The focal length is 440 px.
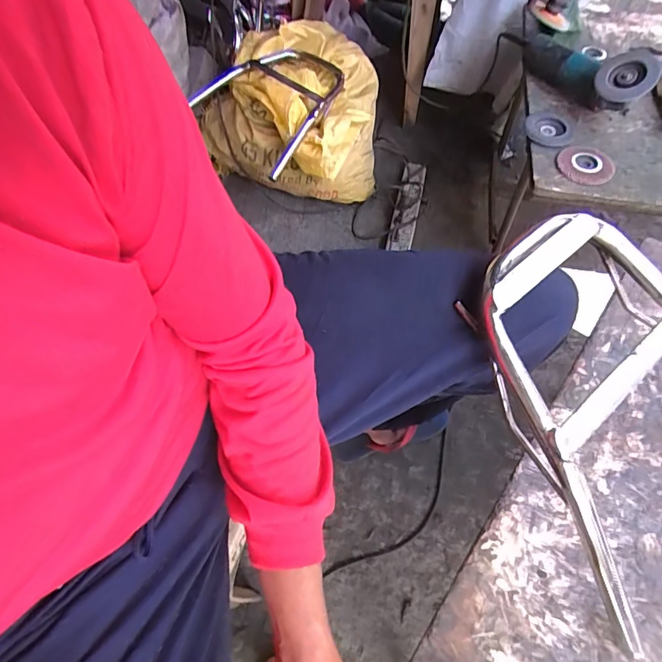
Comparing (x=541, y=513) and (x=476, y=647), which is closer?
(x=476, y=647)

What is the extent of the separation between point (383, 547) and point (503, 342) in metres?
0.613

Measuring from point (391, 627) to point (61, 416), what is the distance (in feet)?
2.578

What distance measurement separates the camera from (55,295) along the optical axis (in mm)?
181

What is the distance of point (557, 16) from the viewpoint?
0.919 meters

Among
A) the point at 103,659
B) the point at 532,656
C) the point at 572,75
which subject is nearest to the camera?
the point at 103,659

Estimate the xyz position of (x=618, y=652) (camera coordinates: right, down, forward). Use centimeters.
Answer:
(28.2, 31.4, 43.2)

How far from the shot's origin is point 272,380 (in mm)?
342

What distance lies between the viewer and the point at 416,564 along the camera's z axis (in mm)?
842

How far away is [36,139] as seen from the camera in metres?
0.153

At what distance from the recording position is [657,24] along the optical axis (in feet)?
3.432

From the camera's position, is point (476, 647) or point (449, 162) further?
point (449, 162)

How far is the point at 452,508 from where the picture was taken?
0.874 metres

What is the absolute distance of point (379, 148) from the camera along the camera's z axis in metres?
1.390

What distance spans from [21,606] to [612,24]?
144.8 cm

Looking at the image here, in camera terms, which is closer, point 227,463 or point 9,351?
point 9,351

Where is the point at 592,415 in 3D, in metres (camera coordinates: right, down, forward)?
(0.239, 0.077, 0.403)

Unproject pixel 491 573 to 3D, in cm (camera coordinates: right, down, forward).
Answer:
(17.0, 25.7, 46.7)

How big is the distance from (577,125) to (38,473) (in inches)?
38.53

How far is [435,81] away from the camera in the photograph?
130.1cm

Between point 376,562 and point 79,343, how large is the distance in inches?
31.40

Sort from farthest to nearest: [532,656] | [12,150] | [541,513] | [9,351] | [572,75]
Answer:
[572,75] > [541,513] > [532,656] > [9,351] > [12,150]

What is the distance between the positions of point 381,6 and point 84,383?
2.044m
